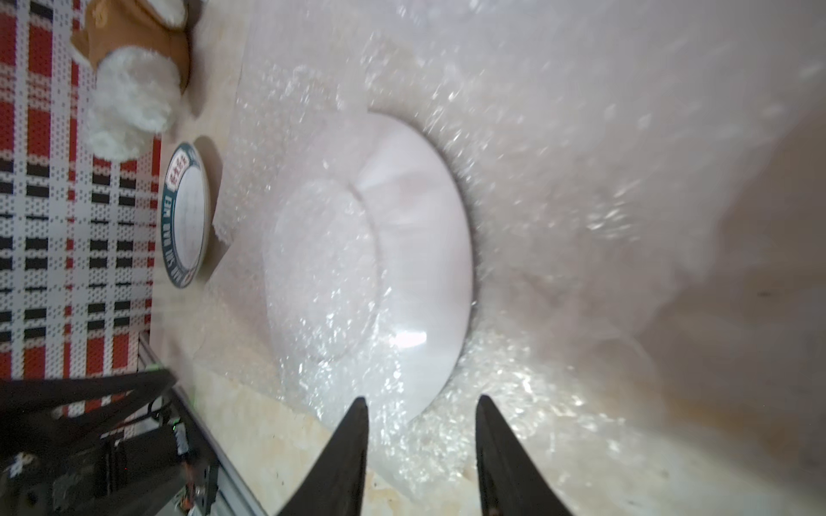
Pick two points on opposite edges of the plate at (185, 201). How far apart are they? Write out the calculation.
Actual size ~ 17.9 cm
Opposite edges: (184, 142), (186, 285)
Size in the image = sqrt((186 - 184)**2 + (285 - 142)**2) = 143 px
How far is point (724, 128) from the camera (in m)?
0.098
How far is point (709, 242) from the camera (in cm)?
9.9
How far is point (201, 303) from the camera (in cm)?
38.7
